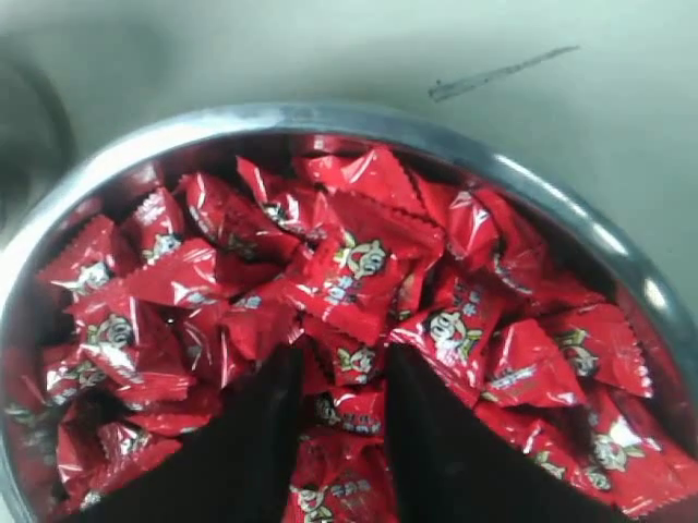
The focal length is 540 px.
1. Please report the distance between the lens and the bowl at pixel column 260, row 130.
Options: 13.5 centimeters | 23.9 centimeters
13.5 centimeters
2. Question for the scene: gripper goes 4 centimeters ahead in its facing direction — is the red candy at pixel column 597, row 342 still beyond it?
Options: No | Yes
No
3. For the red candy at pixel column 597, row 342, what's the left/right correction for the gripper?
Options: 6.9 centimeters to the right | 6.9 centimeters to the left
6.9 centimeters to the right
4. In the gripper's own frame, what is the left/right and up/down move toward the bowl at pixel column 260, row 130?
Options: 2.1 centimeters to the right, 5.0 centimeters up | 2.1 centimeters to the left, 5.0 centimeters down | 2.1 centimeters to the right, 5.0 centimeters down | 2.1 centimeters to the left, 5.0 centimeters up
2.1 centimeters to the left, 5.0 centimeters up
